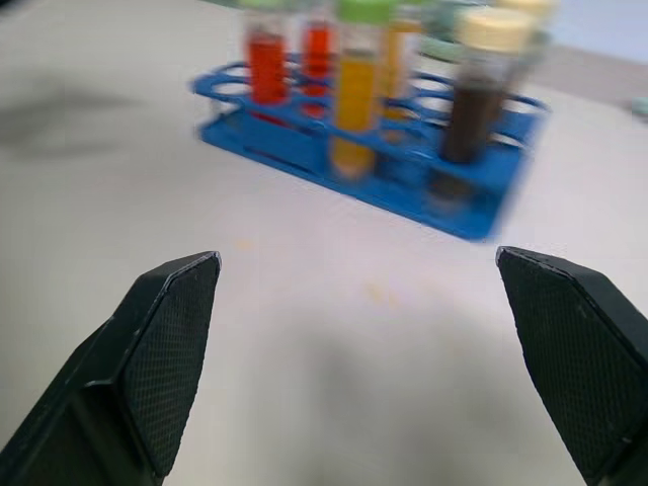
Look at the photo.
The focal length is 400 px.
Looking at pixel <186, 330> and pixel <288, 129>, the one further back is pixel <288, 129>.
The nearer to the camera, of pixel <614, 337> and pixel <531, 370>, is pixel <614, 337>.
Pixel <186, 330> and pixel <466, 143> sit about 22 cm from each other.
Of pixel <466, 143> and pixel <194, 284>, the shallower in depth is pixel <194, 284>.
